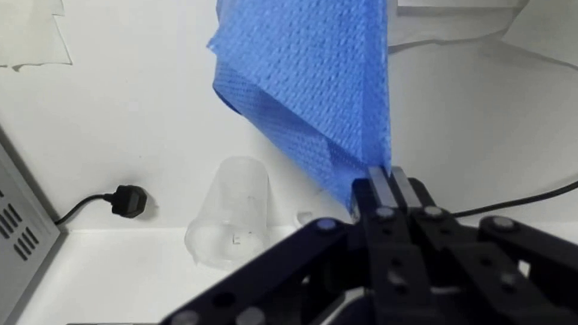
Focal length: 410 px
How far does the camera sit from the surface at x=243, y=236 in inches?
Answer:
22.3
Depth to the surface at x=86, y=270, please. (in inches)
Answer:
25.7
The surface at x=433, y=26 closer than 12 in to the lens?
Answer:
no
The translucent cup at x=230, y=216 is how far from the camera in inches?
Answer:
19.3
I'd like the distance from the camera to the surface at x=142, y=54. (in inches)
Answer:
18.9
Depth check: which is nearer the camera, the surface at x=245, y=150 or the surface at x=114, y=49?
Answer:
surface at x=114, y=49
